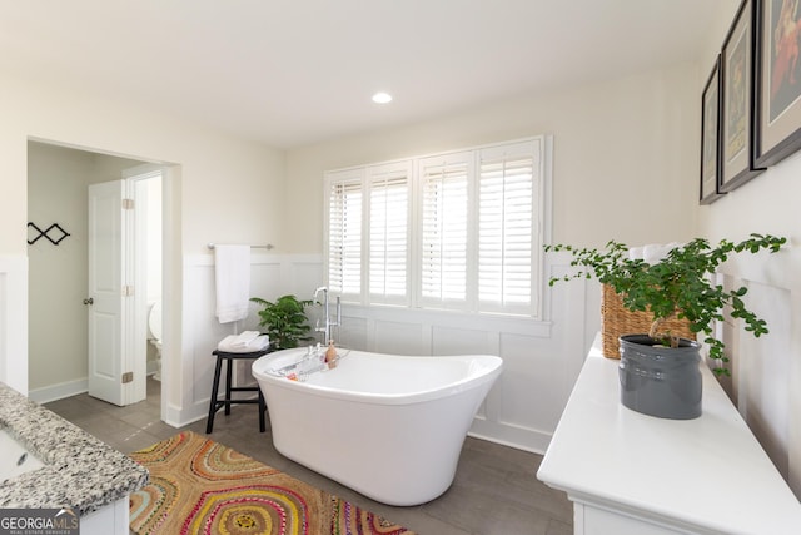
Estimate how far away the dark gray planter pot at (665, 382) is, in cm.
97.2
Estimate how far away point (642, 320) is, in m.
1.53
